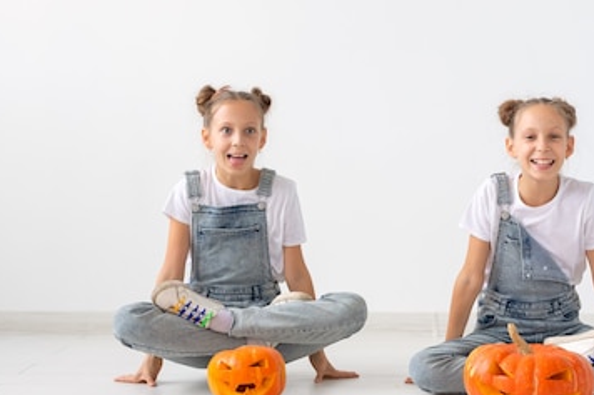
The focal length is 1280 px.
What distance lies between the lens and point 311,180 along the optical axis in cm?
367

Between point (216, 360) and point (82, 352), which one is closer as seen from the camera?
point (216, 360)

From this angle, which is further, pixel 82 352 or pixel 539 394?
pixel 82 352

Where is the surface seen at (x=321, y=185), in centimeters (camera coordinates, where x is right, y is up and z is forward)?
(7, 3, 366)

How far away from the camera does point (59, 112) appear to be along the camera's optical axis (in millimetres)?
3723

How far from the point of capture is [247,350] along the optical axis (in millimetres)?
2359

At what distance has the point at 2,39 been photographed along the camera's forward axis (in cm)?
373

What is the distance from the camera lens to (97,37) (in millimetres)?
3704

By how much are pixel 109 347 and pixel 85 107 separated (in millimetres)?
760

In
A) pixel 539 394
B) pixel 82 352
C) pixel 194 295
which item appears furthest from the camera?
pixel 82 352

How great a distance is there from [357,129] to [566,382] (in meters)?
1.59

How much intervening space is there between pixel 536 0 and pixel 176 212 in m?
1.40

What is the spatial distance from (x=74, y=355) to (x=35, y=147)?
0.81 metres

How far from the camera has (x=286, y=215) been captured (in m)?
2.73

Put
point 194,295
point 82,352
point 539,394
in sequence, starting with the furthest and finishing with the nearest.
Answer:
point 82,352
point 194,295
point 539,394

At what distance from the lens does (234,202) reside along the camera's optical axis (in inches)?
108

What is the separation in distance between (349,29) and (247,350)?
1514 millimetres

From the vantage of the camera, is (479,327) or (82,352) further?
(82,352)

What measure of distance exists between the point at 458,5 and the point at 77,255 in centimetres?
131

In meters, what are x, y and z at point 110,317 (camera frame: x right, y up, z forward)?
(-0.53, -0.34, 3.68)

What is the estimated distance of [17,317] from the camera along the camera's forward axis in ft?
12.2

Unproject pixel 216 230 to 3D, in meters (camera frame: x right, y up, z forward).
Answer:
(-0.17, -0.07, 2.70)

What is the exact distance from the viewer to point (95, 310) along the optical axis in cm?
370
